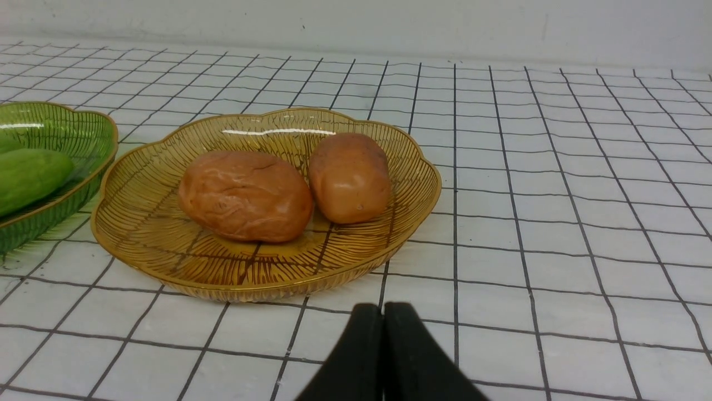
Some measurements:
**Question:** Which way does the potato at (246, 198) slide in the picture if it's pulled toward the cucumber at (35, 169), right or left?
**Answer:** Left.

**Question:** To stack the potato at (246, 198) on top of the cucumber at (35, 169), which way across the picture must the potato at (246, 198) be moved, right or left?
**Answer:** Left.

